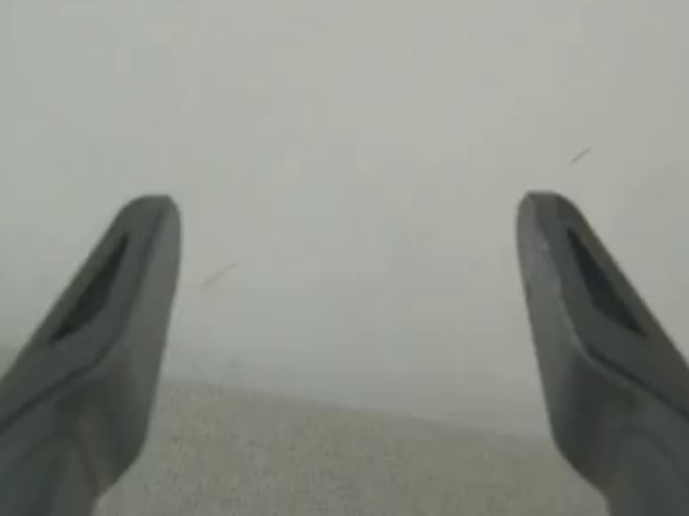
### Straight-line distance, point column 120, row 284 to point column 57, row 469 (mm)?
20 mm

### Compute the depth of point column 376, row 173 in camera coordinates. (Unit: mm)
517 mm

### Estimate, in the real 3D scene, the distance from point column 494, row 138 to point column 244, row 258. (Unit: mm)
168 mm

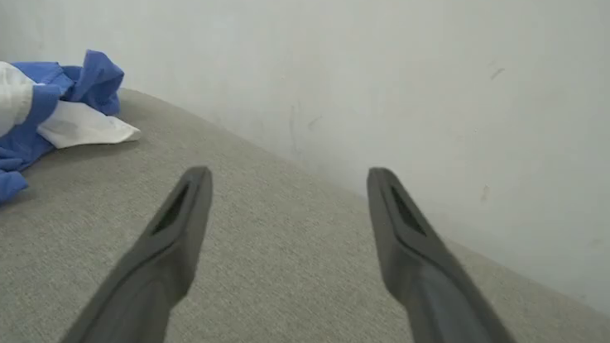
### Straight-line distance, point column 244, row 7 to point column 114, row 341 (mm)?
538 mm

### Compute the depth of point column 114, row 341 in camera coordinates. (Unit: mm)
67 mm

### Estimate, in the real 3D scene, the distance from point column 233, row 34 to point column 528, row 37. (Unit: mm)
378 mm

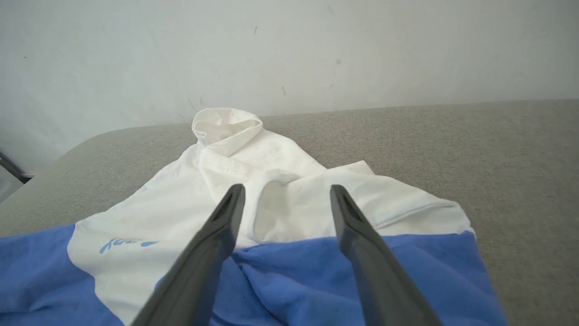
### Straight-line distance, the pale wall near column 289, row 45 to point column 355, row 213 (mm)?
420 mm

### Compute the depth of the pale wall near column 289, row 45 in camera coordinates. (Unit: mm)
428 mm

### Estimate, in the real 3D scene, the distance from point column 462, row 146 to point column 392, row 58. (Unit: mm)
234 mm

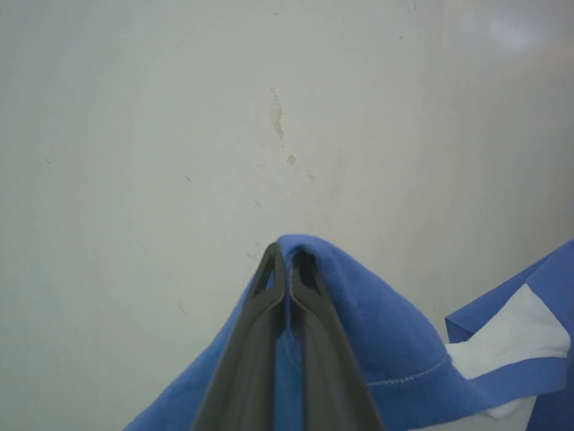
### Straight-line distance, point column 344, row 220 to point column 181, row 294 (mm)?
314 mm

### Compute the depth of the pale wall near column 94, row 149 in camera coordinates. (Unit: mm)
442 mm

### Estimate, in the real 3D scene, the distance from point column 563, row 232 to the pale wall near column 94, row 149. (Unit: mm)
1119 mm

